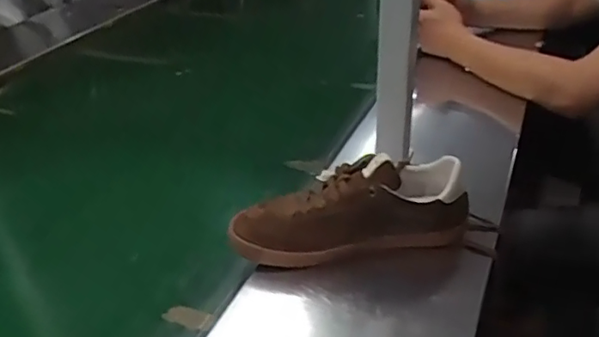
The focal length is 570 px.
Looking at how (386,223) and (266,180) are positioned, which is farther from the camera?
(266,180)

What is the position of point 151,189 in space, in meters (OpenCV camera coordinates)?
(-0.331, 0.047, 1.269)

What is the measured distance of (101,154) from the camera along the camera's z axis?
124.3cm

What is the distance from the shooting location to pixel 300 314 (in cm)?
56.2

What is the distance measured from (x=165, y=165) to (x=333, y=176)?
0.695 metres

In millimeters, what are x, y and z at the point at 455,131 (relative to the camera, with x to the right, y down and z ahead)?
(234, -56, 845)

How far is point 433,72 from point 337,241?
0.567m

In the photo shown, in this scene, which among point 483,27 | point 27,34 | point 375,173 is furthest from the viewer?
point 27,34

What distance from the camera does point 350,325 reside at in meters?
0.540

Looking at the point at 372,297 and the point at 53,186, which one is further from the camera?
the point at 53,186

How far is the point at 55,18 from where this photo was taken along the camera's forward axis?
1.987m

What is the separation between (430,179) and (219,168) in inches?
25.15

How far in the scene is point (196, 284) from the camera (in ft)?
4.331

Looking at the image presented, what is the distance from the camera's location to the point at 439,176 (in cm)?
64.4

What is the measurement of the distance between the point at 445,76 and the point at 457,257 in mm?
526

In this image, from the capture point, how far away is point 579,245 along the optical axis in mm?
946

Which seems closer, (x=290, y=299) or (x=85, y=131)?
(x=290, y=299)

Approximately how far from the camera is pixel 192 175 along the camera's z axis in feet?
4.050

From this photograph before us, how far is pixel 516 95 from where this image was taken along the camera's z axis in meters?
0.954

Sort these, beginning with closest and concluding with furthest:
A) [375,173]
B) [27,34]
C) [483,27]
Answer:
[375,173]
[483,27]
[27,34]

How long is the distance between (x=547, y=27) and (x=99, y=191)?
1033 millimetres

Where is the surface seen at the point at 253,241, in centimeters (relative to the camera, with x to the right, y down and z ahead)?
(-5.0, 7.8, 60.9)

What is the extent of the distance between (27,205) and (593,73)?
44.35 inches
